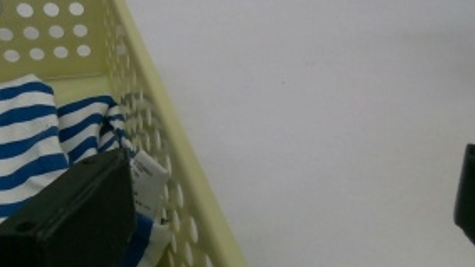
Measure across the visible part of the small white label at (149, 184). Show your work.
True size ≈ 2.3 cm
Edge pixels: (149, 157), (149, 217)
Size in pixels = 217 - 157 = 60 px
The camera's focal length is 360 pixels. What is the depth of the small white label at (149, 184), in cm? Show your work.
Distance = focal length × true size / size in pixels = 360 × 2.3 / 60 = 13.8 cm
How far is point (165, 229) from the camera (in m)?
0.147
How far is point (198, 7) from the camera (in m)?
0.388
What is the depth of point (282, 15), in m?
0.410
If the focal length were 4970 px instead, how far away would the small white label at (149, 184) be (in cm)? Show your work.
Distance = focal length × true size / size in pixels = 4970 × 2.3 / 60 = 190.5 cm
